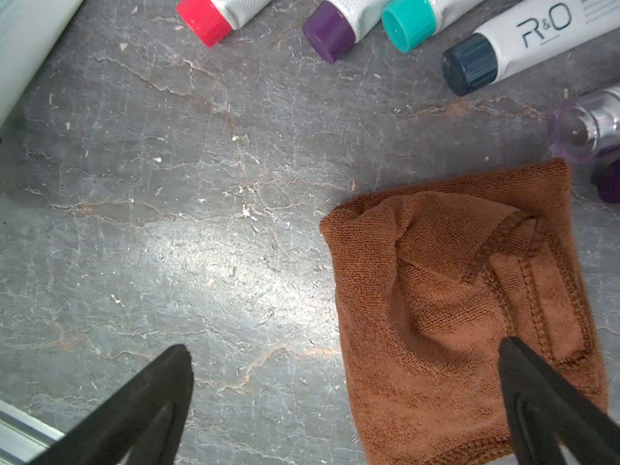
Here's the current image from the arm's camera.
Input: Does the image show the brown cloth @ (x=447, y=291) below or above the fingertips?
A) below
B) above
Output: B
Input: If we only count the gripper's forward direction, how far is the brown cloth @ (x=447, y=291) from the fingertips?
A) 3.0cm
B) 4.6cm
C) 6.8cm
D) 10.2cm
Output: C
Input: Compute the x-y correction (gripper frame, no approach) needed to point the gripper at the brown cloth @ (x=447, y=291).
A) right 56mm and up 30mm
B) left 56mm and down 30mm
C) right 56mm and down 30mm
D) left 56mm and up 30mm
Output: C
